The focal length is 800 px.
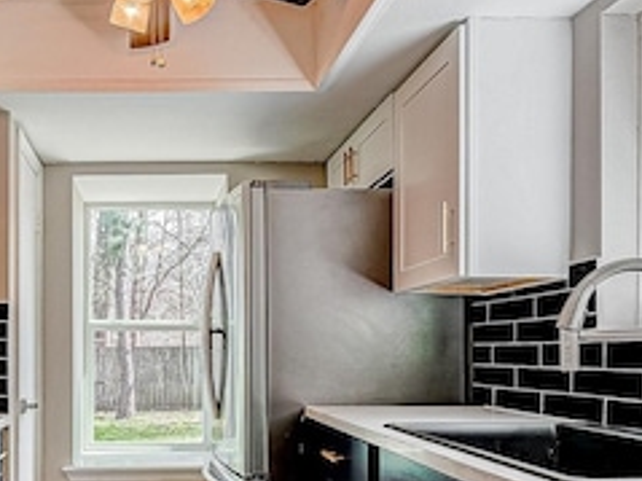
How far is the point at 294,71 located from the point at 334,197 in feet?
1.54

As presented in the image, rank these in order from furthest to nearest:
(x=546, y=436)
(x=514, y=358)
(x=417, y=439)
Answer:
(x=514, y=358), (x=546, y=436), (x=417, y=439)

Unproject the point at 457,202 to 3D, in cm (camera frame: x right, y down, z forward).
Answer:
(38, -10, 252)

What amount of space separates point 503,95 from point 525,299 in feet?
2.13

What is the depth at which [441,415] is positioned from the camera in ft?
8.48

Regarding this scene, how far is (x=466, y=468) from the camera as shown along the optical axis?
157 cm

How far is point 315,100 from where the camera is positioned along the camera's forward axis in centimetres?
314

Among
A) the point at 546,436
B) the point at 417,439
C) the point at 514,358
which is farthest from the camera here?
the point at 514,358

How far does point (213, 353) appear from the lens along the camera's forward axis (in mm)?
3272

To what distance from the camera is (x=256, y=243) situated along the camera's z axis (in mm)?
2921

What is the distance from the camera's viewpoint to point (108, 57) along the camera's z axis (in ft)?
9.29

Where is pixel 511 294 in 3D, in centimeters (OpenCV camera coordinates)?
(60, 19, 284)

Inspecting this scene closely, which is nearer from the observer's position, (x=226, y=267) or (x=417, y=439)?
(x=417, y=439)

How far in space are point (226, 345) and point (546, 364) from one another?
1.13 m

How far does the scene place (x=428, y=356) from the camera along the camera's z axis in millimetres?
3031

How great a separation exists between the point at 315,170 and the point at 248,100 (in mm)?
1101

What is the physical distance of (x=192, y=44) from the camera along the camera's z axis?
2.92 m

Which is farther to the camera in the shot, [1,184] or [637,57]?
[1,184]

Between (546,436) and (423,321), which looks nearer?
(546,436)

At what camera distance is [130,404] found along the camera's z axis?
398cm

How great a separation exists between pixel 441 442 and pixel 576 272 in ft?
2.61

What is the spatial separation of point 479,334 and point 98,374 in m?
1.96

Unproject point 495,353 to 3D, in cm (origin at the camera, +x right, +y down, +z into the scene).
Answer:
(57, 40, 289)
